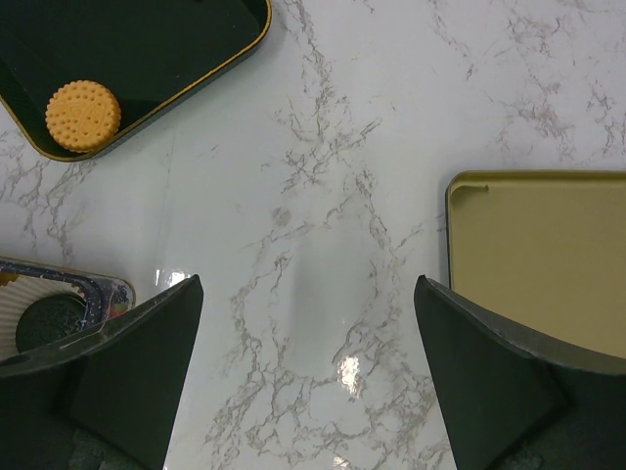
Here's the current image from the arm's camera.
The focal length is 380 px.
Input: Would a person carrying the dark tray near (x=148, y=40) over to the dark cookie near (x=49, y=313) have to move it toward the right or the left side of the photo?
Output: left
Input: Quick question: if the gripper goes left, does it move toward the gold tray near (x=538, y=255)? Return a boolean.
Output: False
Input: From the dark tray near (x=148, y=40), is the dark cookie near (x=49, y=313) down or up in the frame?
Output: down
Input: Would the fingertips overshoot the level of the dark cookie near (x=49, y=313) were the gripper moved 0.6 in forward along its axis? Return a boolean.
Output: False
